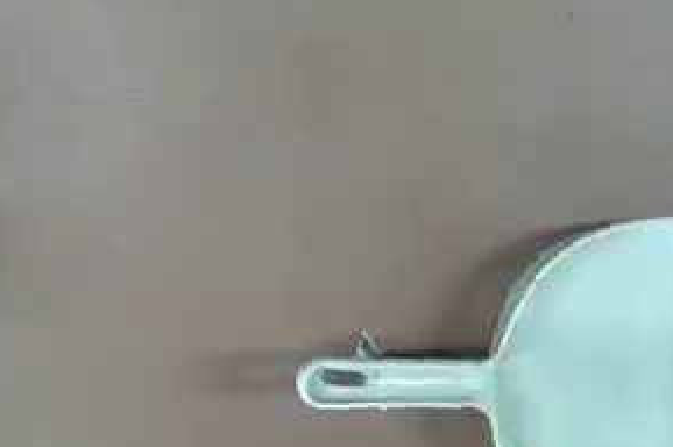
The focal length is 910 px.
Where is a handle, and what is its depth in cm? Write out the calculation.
Location: (329, 382)
Edges: (296, 384), (485, 384)
Span in pixels = 485 - 296 = 189 px
Actual span ~ 12.8 cm
Depth = focal length * actual span / span in pixels = 910 * 12.8 / 189 = 61.6 cm
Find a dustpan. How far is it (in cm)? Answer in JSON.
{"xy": [592, 380], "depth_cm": 62.9}
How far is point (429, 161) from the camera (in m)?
0.62
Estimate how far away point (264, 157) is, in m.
0.62
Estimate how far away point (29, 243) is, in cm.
63.5
